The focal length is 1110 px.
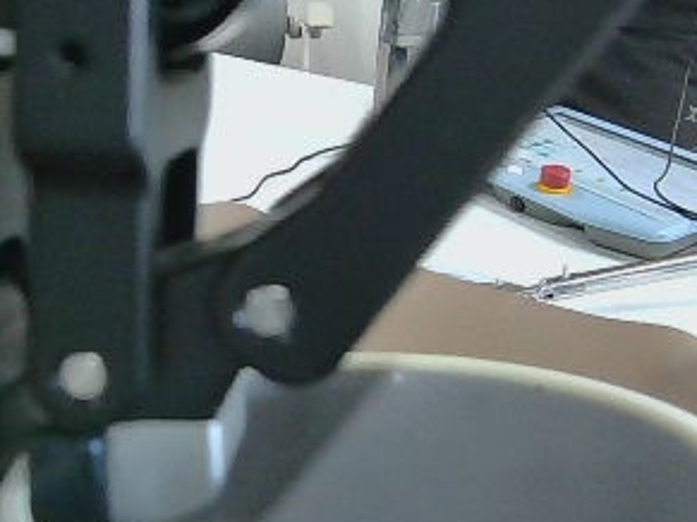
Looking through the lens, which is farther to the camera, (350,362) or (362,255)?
(350,362)

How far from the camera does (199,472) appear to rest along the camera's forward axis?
0.12 metres

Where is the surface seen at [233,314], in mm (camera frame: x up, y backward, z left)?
(-5, -110, 11)

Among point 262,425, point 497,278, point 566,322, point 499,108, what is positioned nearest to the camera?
point 499,108

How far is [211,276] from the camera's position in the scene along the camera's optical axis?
0.360 ft

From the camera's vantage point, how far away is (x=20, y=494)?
113 mm

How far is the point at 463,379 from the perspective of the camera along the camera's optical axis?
0.16 metres

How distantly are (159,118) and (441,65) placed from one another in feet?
0.09

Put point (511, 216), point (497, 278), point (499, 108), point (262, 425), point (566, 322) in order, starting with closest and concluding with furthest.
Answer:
point (499, 108) < point (262, 425) < point (566, 322) < point (497, 278) < point (511, 216)

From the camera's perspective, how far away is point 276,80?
143.4 cm

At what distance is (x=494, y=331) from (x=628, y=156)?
0.57 m

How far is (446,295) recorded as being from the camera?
68.0 cm

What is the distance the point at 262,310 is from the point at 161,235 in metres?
0.01

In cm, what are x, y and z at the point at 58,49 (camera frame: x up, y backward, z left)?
(2.0, -10.0, 2.7)

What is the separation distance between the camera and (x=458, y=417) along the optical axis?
0.16 meters

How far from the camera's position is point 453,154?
0.10 m

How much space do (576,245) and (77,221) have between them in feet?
3.08

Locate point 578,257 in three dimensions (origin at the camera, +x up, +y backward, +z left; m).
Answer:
(0.004, -0.994, -0.202)

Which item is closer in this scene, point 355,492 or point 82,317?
point 82,317

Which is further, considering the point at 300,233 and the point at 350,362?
the point at 350,362

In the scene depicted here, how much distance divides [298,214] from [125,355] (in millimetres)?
23

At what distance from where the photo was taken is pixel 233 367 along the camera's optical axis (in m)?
0.11
